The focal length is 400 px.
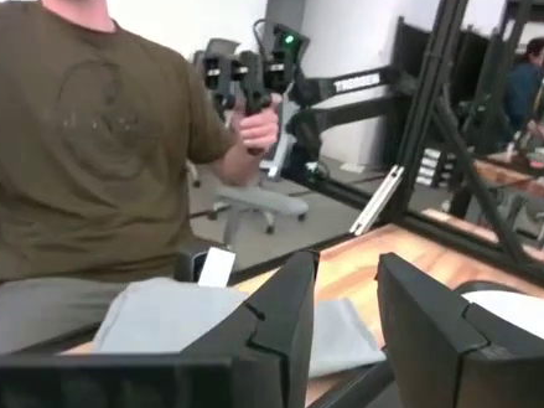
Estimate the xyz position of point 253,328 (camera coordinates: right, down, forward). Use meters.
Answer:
(-0.003, 0.020, 0.067)

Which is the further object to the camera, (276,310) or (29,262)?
(29,262)

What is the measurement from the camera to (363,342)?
35.6 cm

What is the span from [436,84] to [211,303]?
51.6 centimetres

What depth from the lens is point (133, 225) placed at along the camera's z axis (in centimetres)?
70.2

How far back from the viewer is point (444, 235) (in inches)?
27.59

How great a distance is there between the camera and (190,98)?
29.06 inches

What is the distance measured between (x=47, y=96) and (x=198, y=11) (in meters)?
3.378

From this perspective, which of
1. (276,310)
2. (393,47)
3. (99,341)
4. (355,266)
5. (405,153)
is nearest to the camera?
(276,310)

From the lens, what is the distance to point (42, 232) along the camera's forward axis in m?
0.653

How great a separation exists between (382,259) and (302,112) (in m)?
0.780

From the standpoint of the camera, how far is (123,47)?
662 millimetres

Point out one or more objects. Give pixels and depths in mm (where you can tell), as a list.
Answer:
- handheld controller (252, 76)
- person (58, 145): 620 mm

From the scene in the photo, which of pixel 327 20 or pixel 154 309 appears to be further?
pixel 327 20

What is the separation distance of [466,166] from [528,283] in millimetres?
211

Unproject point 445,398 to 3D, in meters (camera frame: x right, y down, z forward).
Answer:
(0.028, 0.032, 0.063)

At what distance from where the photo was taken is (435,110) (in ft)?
2.197

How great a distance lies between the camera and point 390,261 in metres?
0.096
